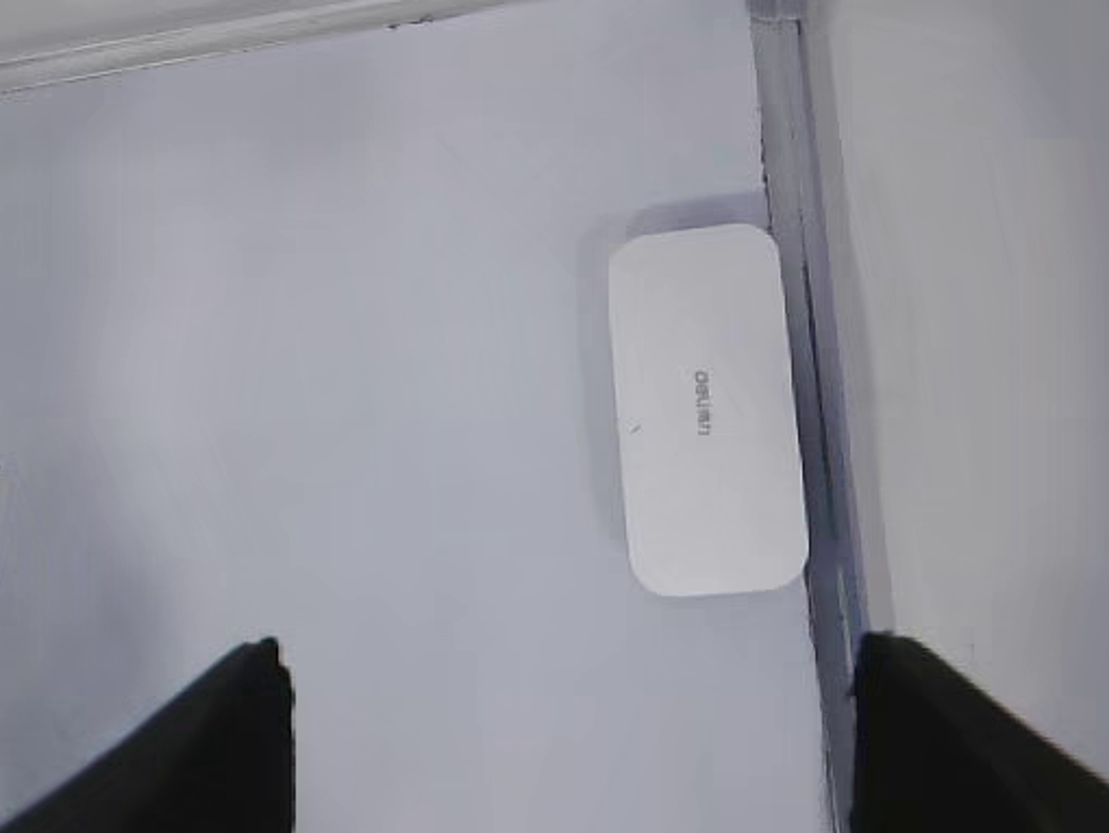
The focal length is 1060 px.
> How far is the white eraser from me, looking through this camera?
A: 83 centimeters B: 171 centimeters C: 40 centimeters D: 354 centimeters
C
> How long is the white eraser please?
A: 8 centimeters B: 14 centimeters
B
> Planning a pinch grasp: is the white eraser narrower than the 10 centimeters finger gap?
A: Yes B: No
A
